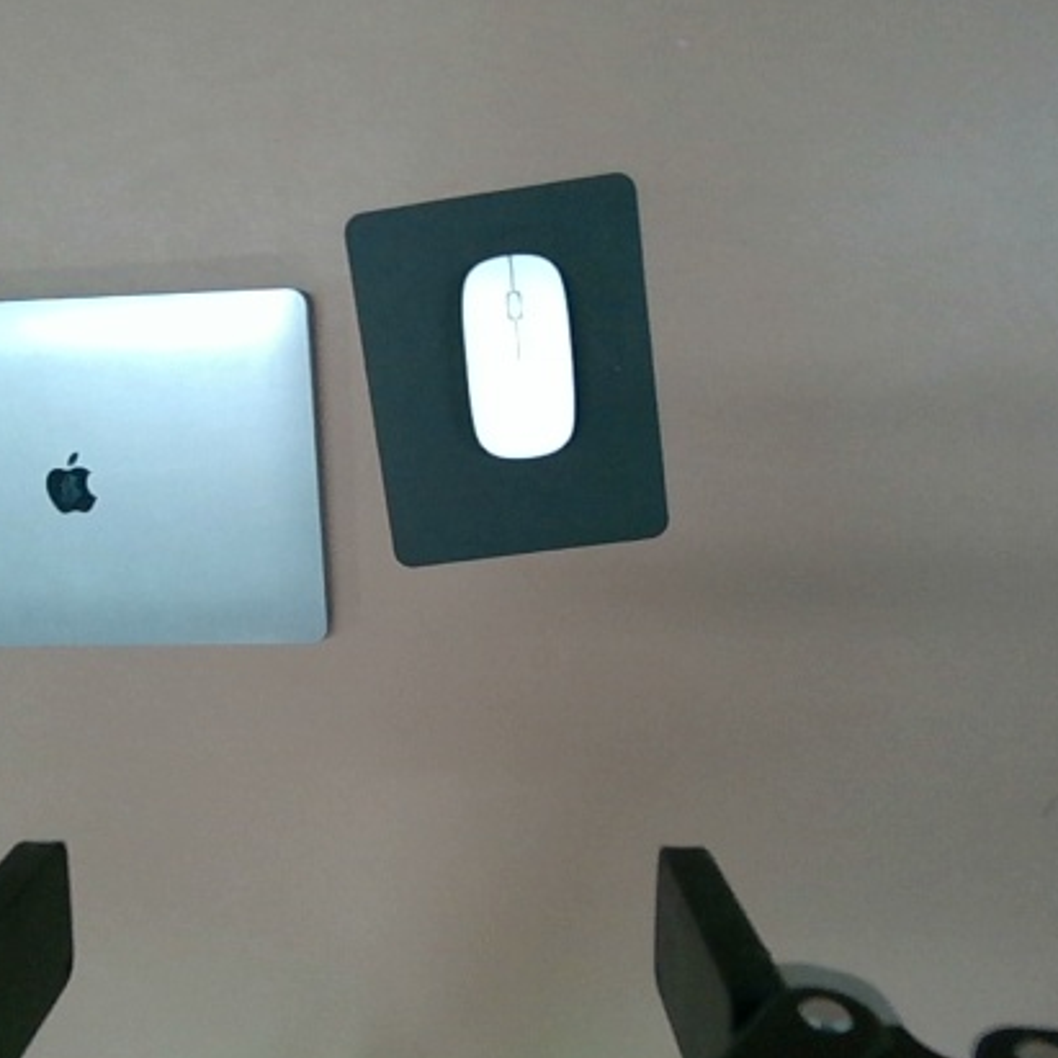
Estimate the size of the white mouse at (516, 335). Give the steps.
True span ≈ 11.2 cm
Edge pixels: (510, 256), (527, 456)
Span in pixels = √((527 − 510)² + (456 − 256)²) = 201 px
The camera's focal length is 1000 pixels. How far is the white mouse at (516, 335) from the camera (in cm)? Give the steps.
Distance from the camera = focal length × true span ÷ span in pixels = 1000 × 11.2 ÷ 201 = 55.7 cm
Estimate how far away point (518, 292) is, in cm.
55.5
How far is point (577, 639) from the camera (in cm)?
61.2
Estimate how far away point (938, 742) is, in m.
0.612
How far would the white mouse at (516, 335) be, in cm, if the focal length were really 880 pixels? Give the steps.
Distance from the camera = focal length × true span ÷ span in pixels = 880 × 11.2 ÷ 201 = 49.0 cm
